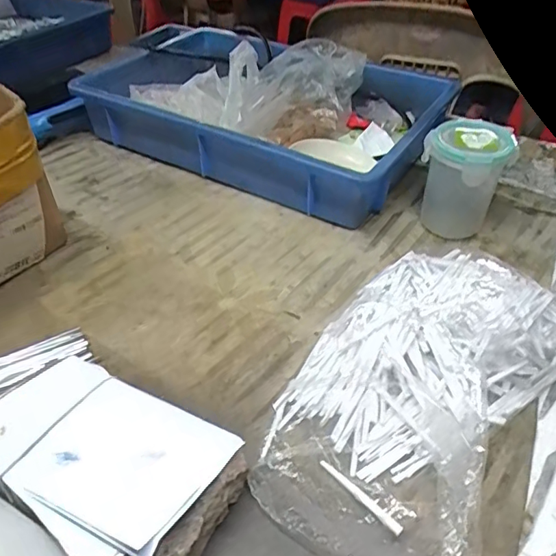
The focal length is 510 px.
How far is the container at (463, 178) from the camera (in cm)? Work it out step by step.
Edges: (462, 117), (462, 239)
Real span ≈ 12.7 cm
Apparent span = 239 - 117 = 122 px
Distance = focal length × real span / apparent span = 510 × 12.7 / 122 = 53.1 cm
